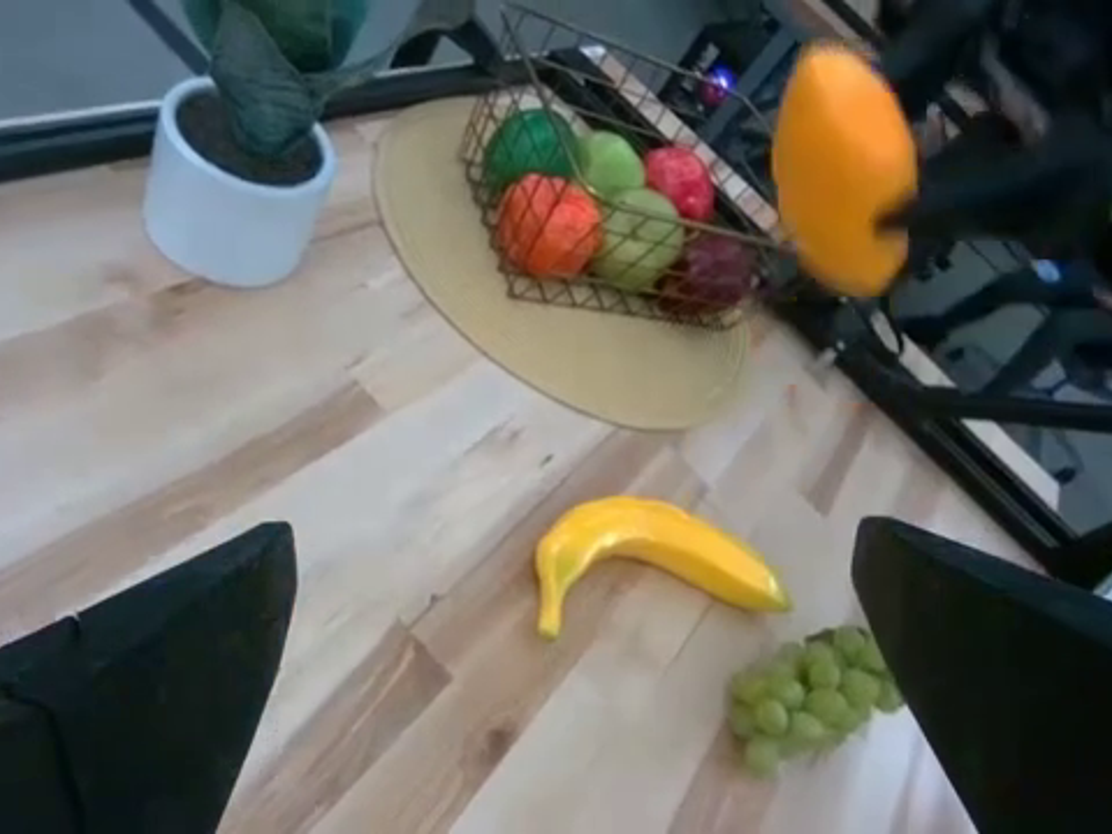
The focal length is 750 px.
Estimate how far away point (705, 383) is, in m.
0.625
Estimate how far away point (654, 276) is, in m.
0.616
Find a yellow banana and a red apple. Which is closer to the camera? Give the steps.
Yellow banana: at (635, 529), depth ≈ 44.3 cm
Red apple: at (677, 174), depth ≈ 64.5 cm
Comparison: 44.3 < 64.5
Answer: yellow banana
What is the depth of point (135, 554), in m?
0.330
